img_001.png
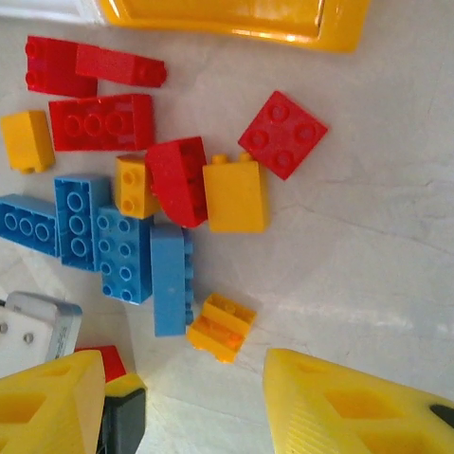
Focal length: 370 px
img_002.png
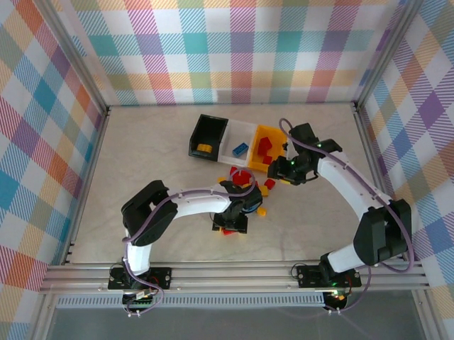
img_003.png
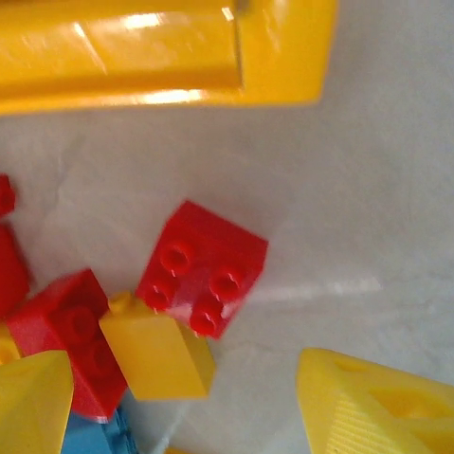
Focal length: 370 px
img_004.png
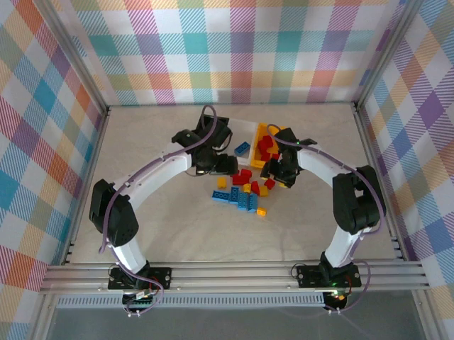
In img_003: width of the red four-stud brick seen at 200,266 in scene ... 1.2 inches
